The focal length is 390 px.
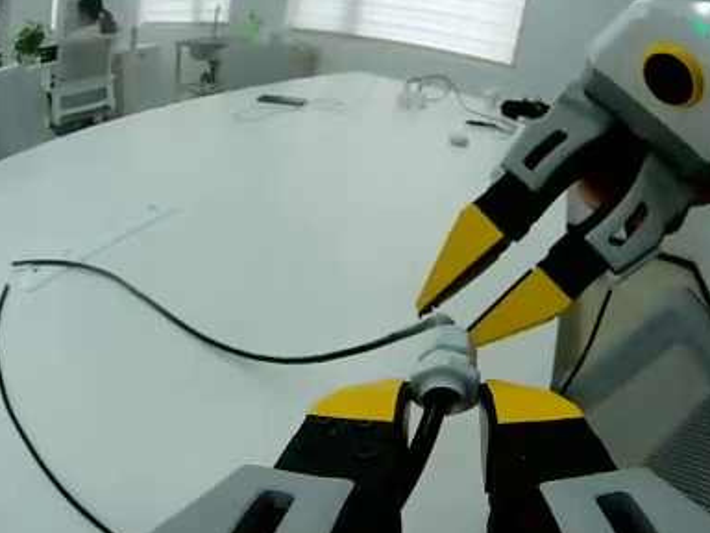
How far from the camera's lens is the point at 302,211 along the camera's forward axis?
0.628 m

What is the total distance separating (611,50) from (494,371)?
0.330 meters

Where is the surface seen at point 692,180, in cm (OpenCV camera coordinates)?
(15.2, -3.4, 12.6)

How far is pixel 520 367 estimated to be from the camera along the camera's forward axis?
0.380 m

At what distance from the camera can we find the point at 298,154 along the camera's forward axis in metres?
0.839

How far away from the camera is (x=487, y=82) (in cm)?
210.1

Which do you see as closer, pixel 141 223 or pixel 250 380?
pixel 250 380

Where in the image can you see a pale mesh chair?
(705,445)

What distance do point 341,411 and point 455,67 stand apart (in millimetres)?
2493

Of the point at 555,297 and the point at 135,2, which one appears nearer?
the point at 555,297

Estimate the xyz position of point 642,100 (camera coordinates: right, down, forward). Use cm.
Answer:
(11.9, -6.8, 12.1)

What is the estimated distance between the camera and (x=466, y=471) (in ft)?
0.935

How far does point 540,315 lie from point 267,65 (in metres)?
1.878

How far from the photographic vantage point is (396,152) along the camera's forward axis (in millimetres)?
917

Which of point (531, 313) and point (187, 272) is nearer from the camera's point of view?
point (531, 313)

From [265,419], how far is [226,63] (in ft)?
5.087

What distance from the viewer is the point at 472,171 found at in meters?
0.868

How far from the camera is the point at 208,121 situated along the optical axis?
1.003m
